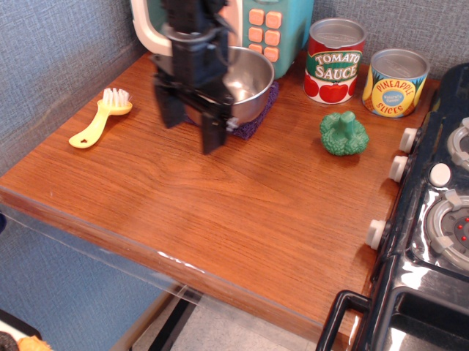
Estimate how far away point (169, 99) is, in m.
0.422
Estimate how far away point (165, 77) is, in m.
0.409
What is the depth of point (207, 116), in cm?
37.4
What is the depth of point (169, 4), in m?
0.337
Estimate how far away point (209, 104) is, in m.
0.389
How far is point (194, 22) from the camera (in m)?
0.339
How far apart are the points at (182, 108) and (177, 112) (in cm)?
0.7
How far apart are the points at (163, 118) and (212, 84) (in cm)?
7.7
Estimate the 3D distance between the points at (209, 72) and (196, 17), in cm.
5.4
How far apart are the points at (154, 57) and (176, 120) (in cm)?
6.5
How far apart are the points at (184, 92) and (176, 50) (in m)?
0.047
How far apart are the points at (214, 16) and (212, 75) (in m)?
0.055
